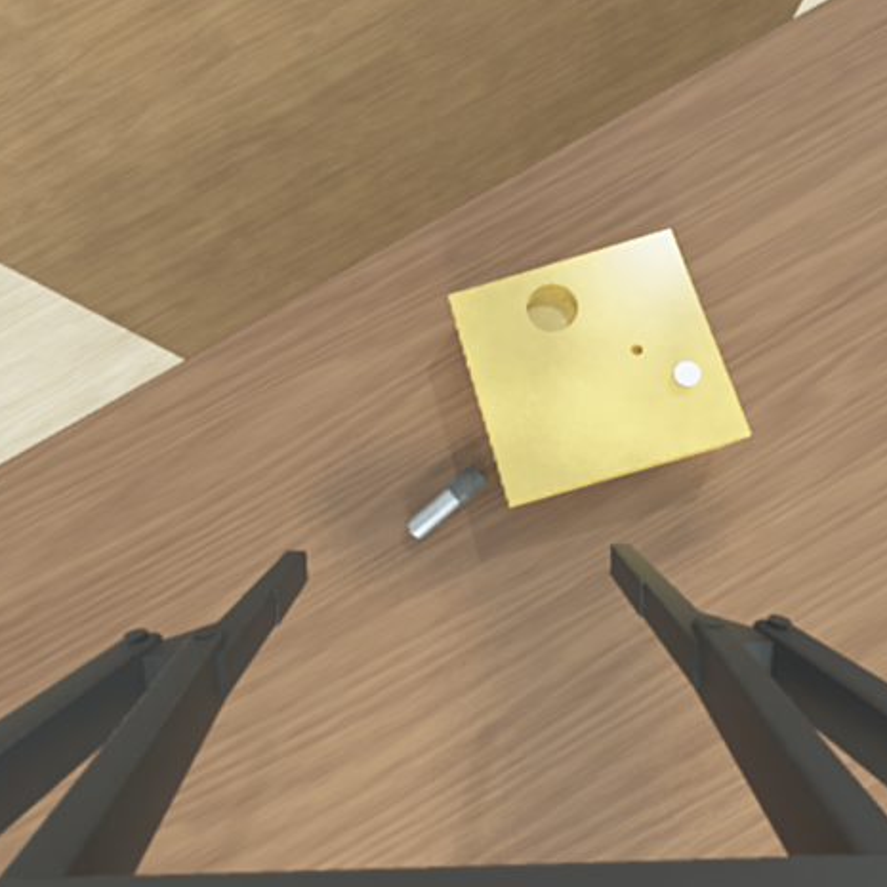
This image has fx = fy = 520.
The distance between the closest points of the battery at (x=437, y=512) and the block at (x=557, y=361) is 0.008 m.
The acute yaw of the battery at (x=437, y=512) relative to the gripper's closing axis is 39°.
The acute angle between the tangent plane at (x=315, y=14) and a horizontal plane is 90°.
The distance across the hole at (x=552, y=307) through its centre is 0.027 m.
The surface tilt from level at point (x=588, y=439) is 0°.
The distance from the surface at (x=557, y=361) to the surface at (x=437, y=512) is 0.104 m.
